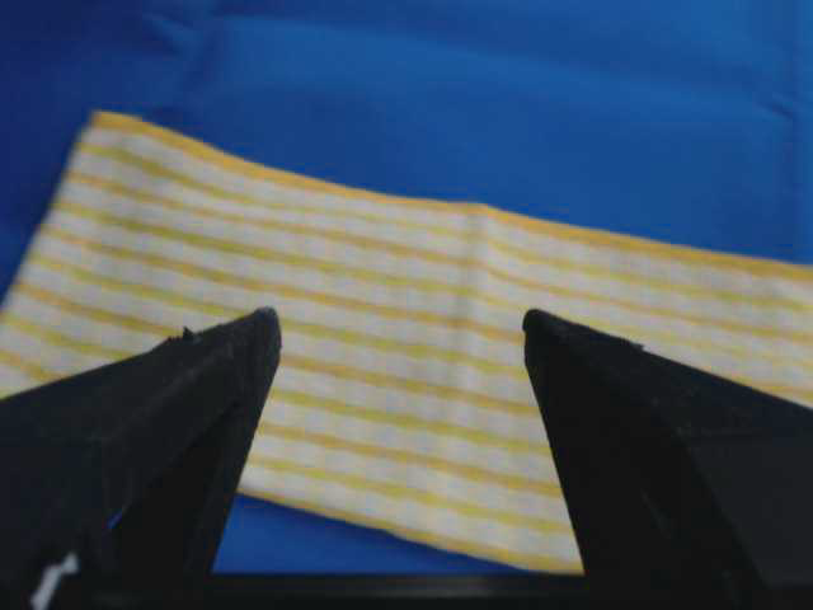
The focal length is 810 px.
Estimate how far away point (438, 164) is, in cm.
34.8
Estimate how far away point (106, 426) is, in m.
0.085
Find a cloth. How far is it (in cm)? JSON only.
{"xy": [402, 426], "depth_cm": 29.4}
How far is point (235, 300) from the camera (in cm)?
31.5
